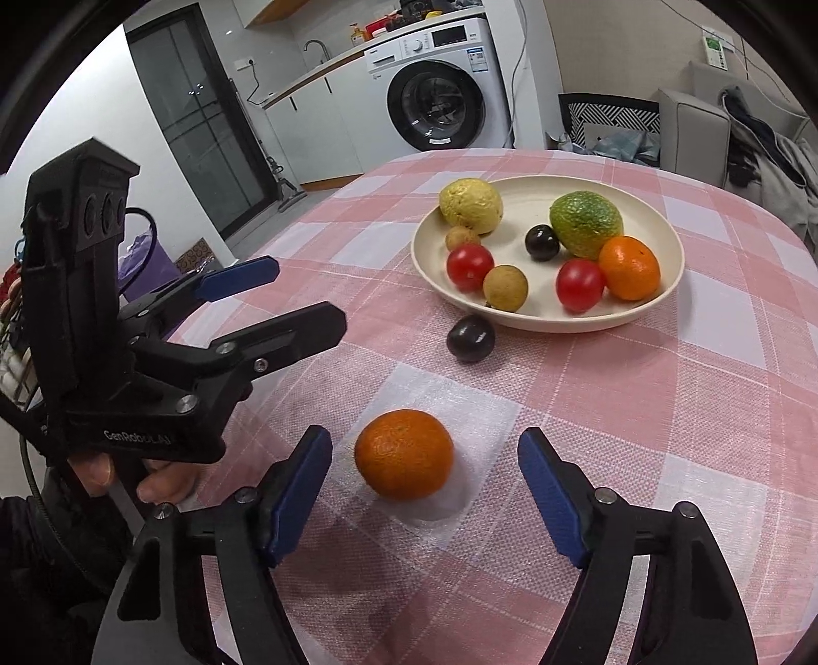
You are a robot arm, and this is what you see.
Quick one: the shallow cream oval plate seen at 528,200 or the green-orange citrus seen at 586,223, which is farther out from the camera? The shallow cream oval plate is deeper.
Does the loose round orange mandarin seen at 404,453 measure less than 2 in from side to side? yep
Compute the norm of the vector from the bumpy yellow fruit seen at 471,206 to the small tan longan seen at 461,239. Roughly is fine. Just about 0.03 m.
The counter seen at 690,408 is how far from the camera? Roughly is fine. Approximately 0.11 m.
